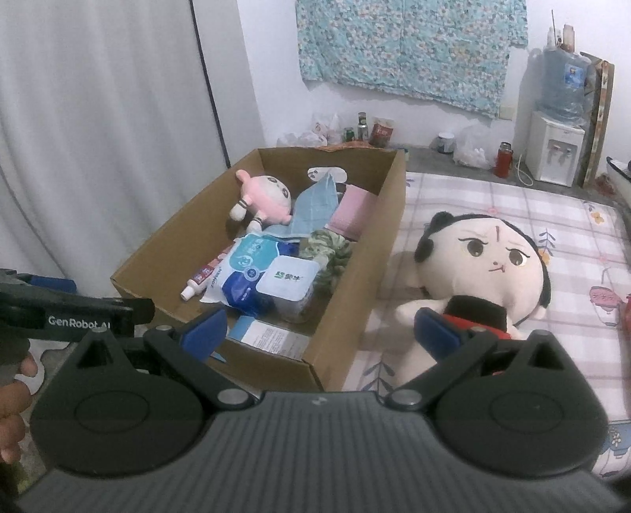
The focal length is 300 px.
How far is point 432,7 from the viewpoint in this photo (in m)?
1.118

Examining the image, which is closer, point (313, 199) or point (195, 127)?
point (313, 199)

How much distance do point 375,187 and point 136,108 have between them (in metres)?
1.282

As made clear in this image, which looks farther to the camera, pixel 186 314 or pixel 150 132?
pixel 150 132

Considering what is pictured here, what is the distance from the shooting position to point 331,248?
0.404 meters

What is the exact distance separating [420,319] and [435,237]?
201 millimetres

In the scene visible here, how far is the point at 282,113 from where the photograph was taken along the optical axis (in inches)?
60.00

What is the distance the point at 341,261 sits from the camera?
1.285 feet

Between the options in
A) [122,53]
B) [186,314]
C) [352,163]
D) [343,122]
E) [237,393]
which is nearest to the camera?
[237,393]

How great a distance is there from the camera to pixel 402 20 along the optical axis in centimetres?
122.7

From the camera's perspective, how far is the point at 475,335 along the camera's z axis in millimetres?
94

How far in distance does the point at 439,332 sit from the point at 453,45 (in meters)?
1.740

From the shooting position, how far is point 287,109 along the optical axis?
5.099ft

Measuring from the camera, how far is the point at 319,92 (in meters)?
1.656

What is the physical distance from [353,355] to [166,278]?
0.939ft

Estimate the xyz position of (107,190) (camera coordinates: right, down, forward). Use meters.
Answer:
(-0.964, -0.272, 1.074)

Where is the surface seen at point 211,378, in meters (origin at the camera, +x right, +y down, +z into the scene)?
(-0.029, 0.034, 0.070)
